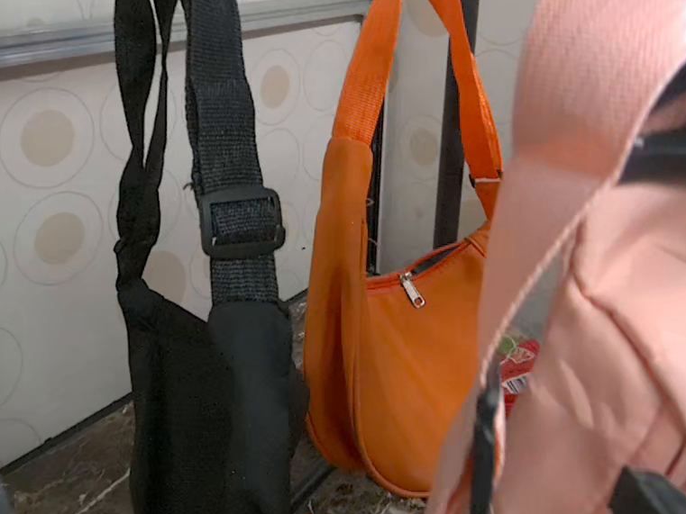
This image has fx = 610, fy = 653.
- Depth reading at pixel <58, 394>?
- approx. 74 cm
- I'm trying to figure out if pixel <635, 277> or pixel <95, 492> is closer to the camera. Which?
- pixel <635, 277>
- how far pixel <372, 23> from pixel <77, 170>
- approx. 45 cm
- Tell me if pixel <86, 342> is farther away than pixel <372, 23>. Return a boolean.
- true
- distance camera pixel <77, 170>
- approx. 66 cm
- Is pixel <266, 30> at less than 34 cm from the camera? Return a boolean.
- false
